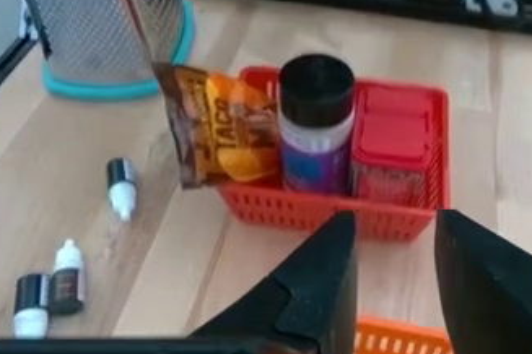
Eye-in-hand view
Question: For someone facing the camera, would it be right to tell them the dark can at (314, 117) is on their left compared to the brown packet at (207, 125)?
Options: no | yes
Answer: yes

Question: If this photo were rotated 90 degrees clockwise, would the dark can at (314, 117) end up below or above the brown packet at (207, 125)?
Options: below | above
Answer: below

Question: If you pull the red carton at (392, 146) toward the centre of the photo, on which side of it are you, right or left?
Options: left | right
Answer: left

